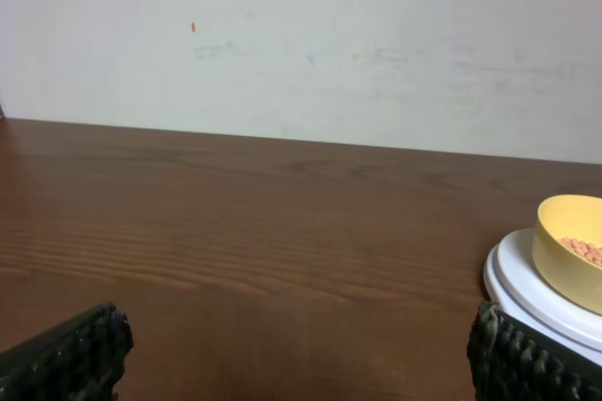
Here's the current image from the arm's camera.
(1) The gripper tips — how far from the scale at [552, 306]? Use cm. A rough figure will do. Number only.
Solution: 27
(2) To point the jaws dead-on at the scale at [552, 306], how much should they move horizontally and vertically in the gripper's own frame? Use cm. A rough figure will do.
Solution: right 19, down 12
